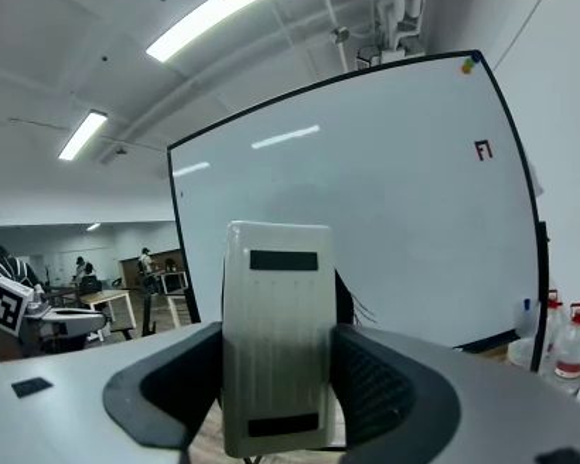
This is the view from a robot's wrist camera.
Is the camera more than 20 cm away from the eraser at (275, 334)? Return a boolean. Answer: false
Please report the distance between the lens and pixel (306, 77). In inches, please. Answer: 112.6 in
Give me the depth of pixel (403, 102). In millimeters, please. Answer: 543 mm
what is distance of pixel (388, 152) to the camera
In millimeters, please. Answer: 568 mm
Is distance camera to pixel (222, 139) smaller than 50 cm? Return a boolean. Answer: false
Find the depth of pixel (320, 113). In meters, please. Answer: 0.613 m
